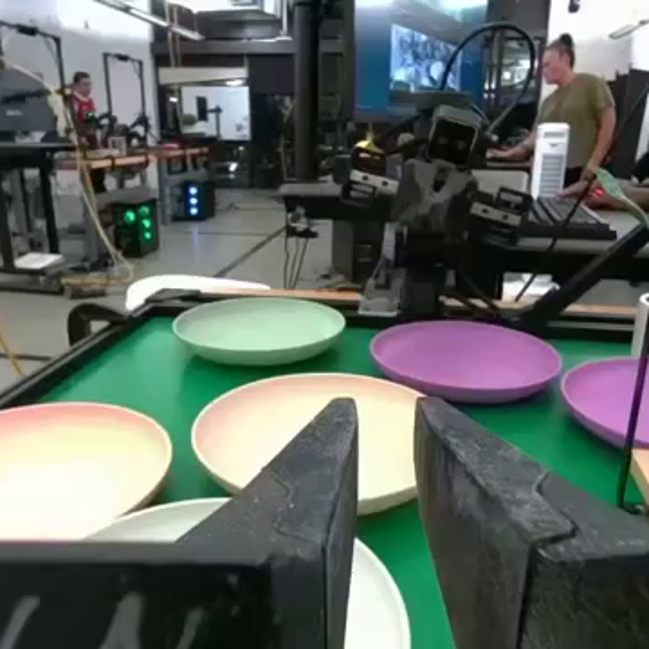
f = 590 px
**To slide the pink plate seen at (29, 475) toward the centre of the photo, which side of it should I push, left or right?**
Left.

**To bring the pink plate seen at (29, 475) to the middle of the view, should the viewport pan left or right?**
Left.

